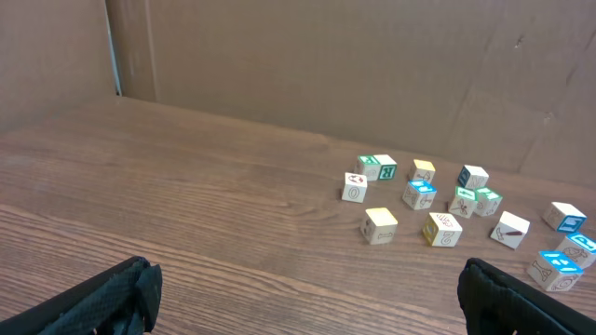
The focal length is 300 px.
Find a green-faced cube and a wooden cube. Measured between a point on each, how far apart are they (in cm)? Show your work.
Green-faced cube: at (464, 203), depth ≈ 42.3 cm
Wooden cube: at (379, 226), depth ≈ 34.5 cm
Difference across the image ≈ 14.2 cm
Depth difference = 42.3 − 34.5 = 7.8 cm
Total distance = √(difference across the image² + depth difference²) = √(14.2² + 7.8²) = 16.2 cm
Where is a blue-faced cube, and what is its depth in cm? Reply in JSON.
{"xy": [553, 270], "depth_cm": 32.0}
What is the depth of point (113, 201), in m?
0.37
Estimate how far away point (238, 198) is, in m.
0.40
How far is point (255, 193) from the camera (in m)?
0.42
